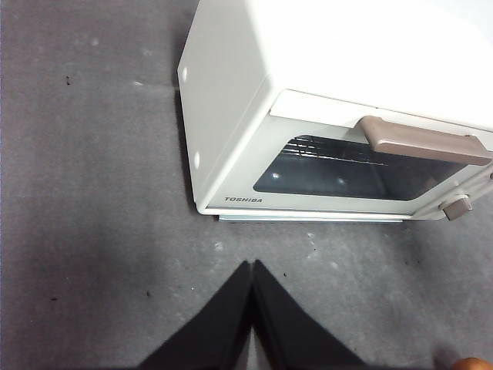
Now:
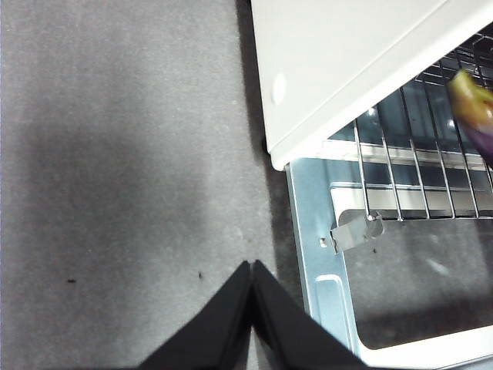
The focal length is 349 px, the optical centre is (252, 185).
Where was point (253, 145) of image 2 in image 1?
[188, 201]
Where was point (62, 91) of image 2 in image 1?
[50, 174]
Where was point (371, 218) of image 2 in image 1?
moved
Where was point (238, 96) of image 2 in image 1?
[177, 170]
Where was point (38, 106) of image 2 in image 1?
[33, 185]
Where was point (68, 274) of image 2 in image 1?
[52, 294]
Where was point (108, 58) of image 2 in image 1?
[83, 151]
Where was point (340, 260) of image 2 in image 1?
hidden
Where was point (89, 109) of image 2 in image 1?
[69, 185]
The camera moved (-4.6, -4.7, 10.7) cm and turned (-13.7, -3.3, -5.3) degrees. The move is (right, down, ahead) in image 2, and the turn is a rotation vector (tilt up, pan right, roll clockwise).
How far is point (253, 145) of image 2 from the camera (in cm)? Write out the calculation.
In image 1: (188, 201)
Lens distortion: small
Without the rotation = (188, 201) rotated by (13.7, 3.3, 5.3) degrees = (210, 112)
Shift in x = 210 - 253 = -43 px
Pixels from centre = 210 - 252 = -42 px
Depth = (focal length * move right - pixels from centre * move ahead) / shift = (349 * (-4.6) - (-42) * 10.7) / (-43) = (-1605.4 - (-449.4)) / (-43) = -1156 / (-43) = 26.9 cm
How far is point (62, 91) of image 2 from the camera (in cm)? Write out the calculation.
In image 1: (50, 174)
Lens distortion: small
Without the rotation = (50, 174) rotated by (13.7, 3.3, 5.3) degrees = (74, 72)
Shift in y = 72 - 91 = -19 px
Pixels from centre = 72 - 185 = -113 px
Depth = (focal length * move down - pixels from centre * move ahead) / shift = (349 * (-4.7) - (-113) * 10.7) / (-19) = (-1640.3 - (-1209.1)) / (-19) = -431.2 / (-19) = 22.7 cm
